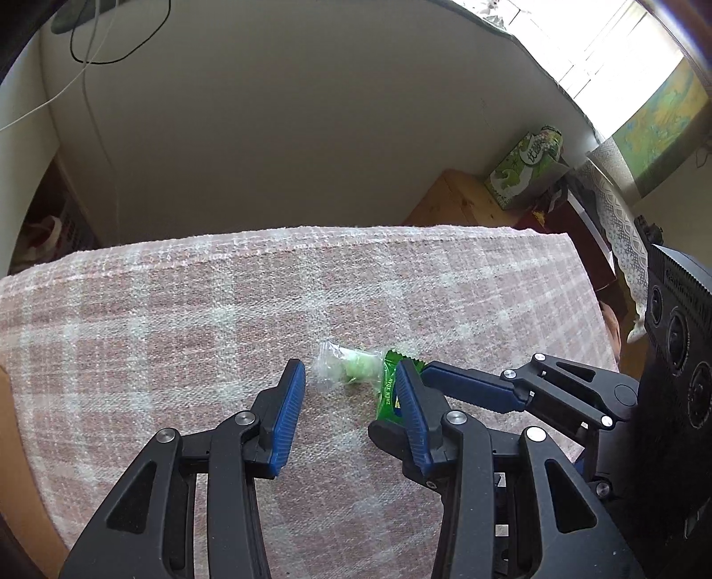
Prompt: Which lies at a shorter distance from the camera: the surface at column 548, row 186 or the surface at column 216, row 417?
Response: The surface at column 216, row 417

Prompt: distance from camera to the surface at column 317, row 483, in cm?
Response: 11.0 centimeters

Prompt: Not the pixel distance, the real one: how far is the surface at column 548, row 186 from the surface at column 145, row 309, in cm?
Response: 99.2 centimeters

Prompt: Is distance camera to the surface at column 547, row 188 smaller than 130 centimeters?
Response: Yes

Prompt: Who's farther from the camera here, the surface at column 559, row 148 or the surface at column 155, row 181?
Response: The surface at column 559, row 148

